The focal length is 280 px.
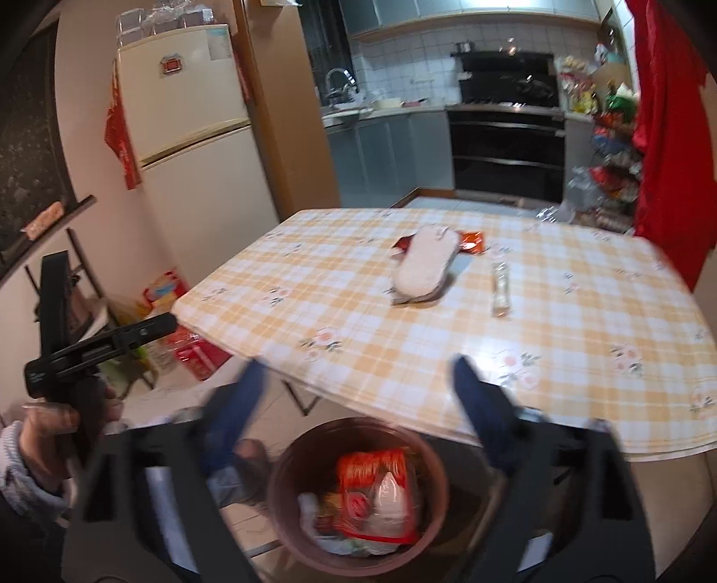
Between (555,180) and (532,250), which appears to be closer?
(532,250)

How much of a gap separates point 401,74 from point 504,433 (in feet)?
9.900

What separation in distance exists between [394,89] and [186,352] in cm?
285.4

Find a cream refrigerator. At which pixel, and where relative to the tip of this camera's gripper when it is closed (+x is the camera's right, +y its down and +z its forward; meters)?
[188, 117], offset (-0.602, -0.634, 0.563)

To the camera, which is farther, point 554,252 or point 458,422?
point 554,252

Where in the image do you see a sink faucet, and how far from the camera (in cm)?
(336, 80), 174.0 cm

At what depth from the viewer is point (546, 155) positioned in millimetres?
1452

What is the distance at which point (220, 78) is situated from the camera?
2.352ft

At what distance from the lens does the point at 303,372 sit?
0.367 metres

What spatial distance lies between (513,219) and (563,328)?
39.5cm

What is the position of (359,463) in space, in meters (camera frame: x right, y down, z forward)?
(0.000, 0.278, 0.372)

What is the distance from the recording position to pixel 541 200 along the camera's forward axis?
1.683m

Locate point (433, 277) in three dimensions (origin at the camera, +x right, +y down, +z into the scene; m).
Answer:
(0.119, -0.016, 0.432)

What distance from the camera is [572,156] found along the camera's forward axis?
4.252 ft

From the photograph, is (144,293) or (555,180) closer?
(144,293)

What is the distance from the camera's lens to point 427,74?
6.558 ft

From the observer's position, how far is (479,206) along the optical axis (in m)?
1.940

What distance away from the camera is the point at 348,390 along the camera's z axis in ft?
1.081

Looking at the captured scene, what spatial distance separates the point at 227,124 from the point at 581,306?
1175 millimetres
